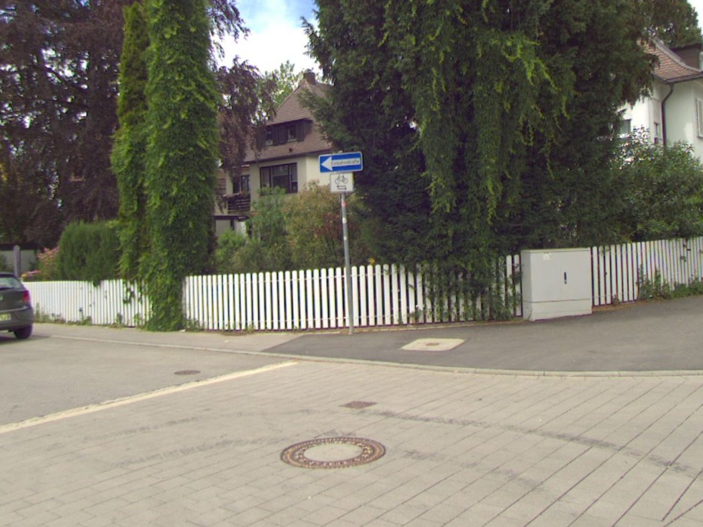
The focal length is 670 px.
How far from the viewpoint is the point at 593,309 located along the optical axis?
1138cm

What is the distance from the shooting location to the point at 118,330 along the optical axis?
1395 cm

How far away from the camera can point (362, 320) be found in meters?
11.8

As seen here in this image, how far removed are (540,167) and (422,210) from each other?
208cm

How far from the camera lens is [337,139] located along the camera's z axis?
37.8ft

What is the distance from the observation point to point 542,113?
10972 millimetres

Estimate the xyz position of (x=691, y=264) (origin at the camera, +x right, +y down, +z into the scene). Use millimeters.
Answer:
(6755, 9, 13446)

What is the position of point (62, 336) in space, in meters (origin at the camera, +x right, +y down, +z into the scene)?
(-5.99, 1.45, 13.83)

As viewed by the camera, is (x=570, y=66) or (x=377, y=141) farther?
(x=377, y=141)

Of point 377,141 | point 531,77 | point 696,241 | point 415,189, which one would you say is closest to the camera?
point 531,77

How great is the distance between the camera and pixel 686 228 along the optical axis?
42.9 feet

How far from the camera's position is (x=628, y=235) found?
12.1m

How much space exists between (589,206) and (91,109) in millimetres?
22330

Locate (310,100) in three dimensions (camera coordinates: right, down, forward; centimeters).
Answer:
(-71, -271, 1134)

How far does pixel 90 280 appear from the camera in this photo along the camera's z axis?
15643mm

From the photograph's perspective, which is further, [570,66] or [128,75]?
[128,75]

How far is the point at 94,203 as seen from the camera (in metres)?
27.2

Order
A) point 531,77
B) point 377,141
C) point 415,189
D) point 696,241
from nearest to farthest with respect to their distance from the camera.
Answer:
point 531,77
point 415,189
point 377,141
point 696,241

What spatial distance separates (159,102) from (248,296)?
4107mm

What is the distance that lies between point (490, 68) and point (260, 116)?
79.3ft

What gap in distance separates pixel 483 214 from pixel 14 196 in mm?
27224

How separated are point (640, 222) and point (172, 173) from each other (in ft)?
29.2

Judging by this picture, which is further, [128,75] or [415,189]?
[128,75]
